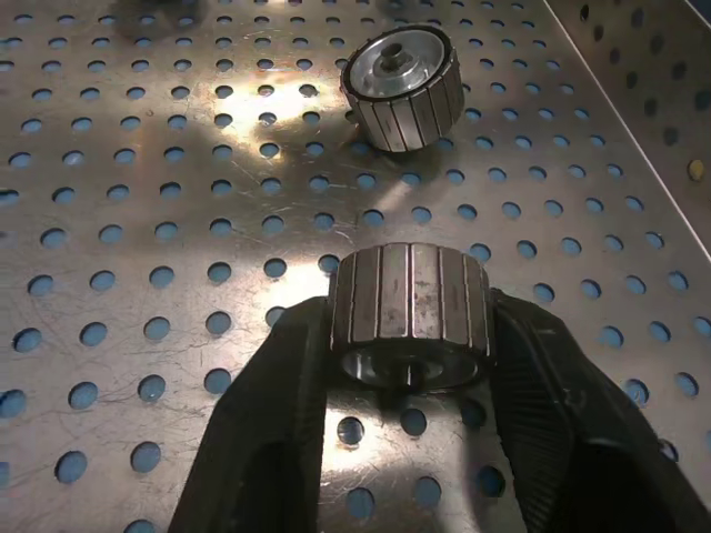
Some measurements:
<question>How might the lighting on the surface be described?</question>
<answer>Dim overall, with bright reflected glare</answer>
<question>Which is further into the scene, point column 526, row 17 or point column 74, row 515? Return JSON.</question>
<answer>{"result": "point column 526, row 17"}</answer>
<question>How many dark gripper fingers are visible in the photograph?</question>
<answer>Two fingers</answer>
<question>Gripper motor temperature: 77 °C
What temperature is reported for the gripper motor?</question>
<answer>77 °C</answer>
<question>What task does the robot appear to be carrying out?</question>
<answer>The robot appears to be picking ribbed metal cylinders from a perforated metal surface.</answer>
<question>Is point column 172, row 310 less than 7 centimetres away from where the picture was taken? Return JSON.</question>
<answer>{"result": false}</answer>
<question>4 centimetres: is the roller seen at column 412, row 315 farther than that from the camera? Return JSON.</question>
<answer>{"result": true}</answer>
<question>How much farther from the camera is point column 221, row 49 than point column 10, row 418 (centimetres)? Return JSON.</question>
<answer>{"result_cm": 7.7}</answer>
